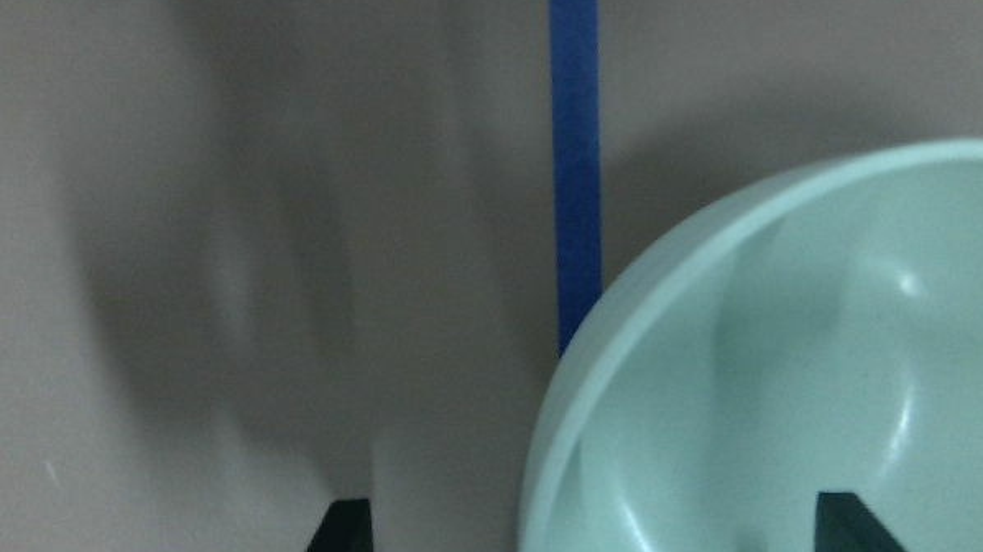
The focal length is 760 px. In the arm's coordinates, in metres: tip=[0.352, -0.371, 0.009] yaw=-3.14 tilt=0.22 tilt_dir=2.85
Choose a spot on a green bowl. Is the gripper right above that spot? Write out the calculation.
Green bowl: at (839, 329)
Where the gripper would land: (589, 515)
Offset right in the image ≈ 0.059 m
Offset up in the image ≈ 0.035 m
Image right, in the arm's axes = (cos(yaw), sin(yaw)) = (cos(-3.14), sin(-3.14)) = (-1.000, -0.002)
Image up, in the arm's axes = (-sin(yaw), cos(yaw)) = (0.002, -1.000)
Move = offset right × image right + offset up × image up = 0.059 × (-1.000, -0.002) + 0.035 × (0.002, -1.000) = (-0.059, -0.035) m
Goal = tip + move = (0.352, -0.371) + (-0.059, -0.035) = (0.293, -0.406) m
Distance to move = √((-0.059)² + (-0.035)²) = 0.069 m
Lined up (within 0.02 m)? 0.069 ≥ 0.02, so no
